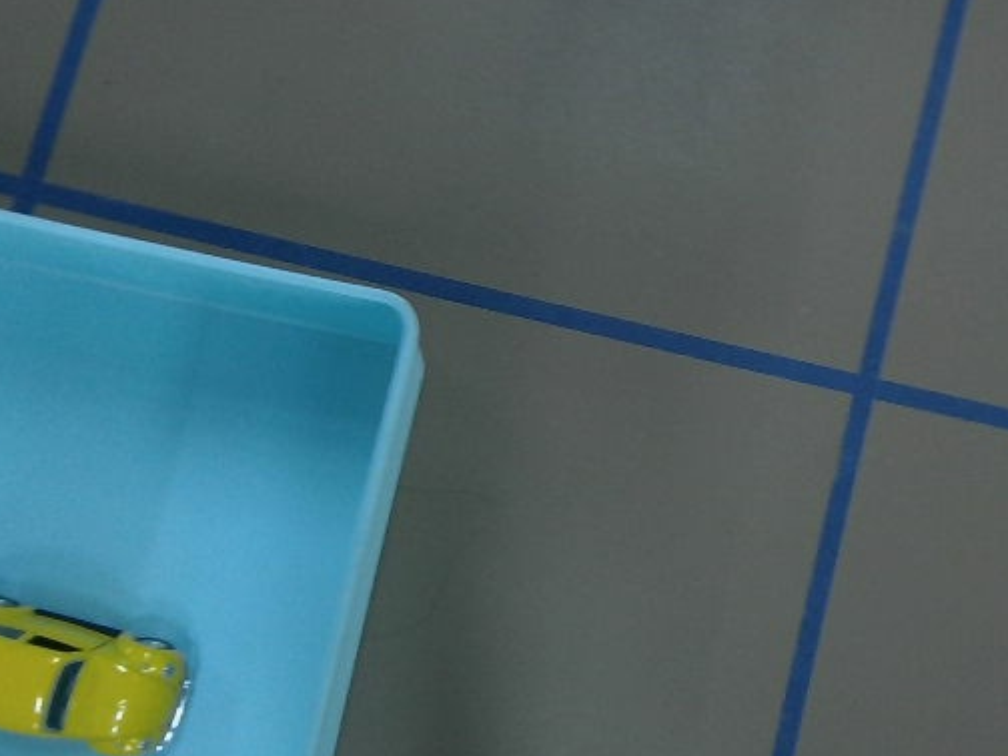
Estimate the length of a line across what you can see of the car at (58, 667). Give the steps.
Physical size ≈ 5.2 cm
Edge pixels: (40, 736), (72, 616)
Size in the image = √((72 − 40)² + (736 − 616)²) = 124 px
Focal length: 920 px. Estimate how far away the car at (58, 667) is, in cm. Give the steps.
Distance from the camera = focal length × physical size ÷ size in the image = 920 × 5.2 ÷ 124 = 38.6 cm
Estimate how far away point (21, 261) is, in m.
0.419
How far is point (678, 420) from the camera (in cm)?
43.1
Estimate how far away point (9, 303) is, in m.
0.418
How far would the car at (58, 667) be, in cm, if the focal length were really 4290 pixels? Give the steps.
Distance from the camera = focal length × physical size ÷ size in the image = 4290 × 5.2 ÷ 124 = 179.9 cm
